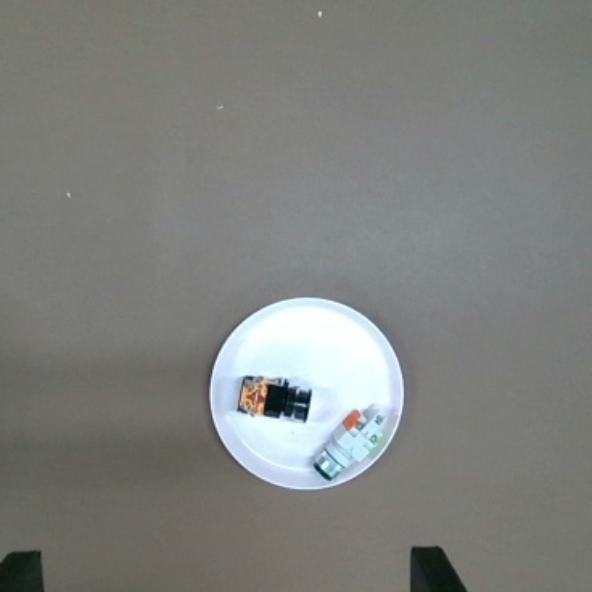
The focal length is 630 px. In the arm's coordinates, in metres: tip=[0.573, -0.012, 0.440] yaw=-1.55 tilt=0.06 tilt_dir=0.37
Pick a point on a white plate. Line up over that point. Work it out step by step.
White plate: pixel (304, 340)
Where the gripper would land: (262, 369)
Error right in the image ≈ 0.042 m
Error up in the image ≈ 0.028 m
Image right, in the arm's axes = (cos(yaw), sin(yaw)) = (cos(-1.55), sin(-1.55)) = (0.021, -1.000)
Image up, in the arm's axes = (-sin(yaw), cos(yaw)) = (1.000, 0.021)
Move = error right × image right + error up × image up = 0.042 × (0.021, -1.000) + 0.028 × (1.000, 0.021) = (0.029, -0.041) m
New position = tip + move = (0.573, -0.012) + (0.029, -0.041) = (0.602, -0.053) m
Length of the move = √(0.029² + (-0.041)²) = 0.050 m
Lined up to begin with (within 0.02 m)? 0.050 ≥ 0.02, so no
